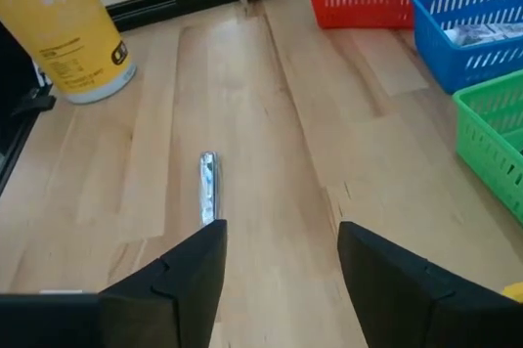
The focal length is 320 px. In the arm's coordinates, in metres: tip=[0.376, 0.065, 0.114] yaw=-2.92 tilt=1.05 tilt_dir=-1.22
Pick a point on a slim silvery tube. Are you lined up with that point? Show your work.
Slim silvery tube: at (208, 186)
Where the gripper would land, going straight down: (316, 325)
Offset right in the picture ≈ -0.082 m
Offset up in the picture ≈ 0.118 m
Picture right, in the arm's axes = (cos(yaw), sin(yaw)) = (cos(-2.92), sin(-2.92)) = (-0.976, -0.220)
Picture up, in the arm's axes = (-sin(yaw), cos(yaw)) = (0.220, -0.976)
Move = offset right · picture right + offset up · picture up = -0.082 · (-0.976, -0.220) + 0.118 · (0.220, -0.976) = (0.106, -0.097) m
Goal = tip + move = (0.376, 0.065) + (0.106, -0.097) = (0.482, -0.032) m
Length of the move = √(0.106² + (-0.097)²) = 0.144 m
Lined up (within 0.02 m)? 0.144 ≥ 0.02, so no
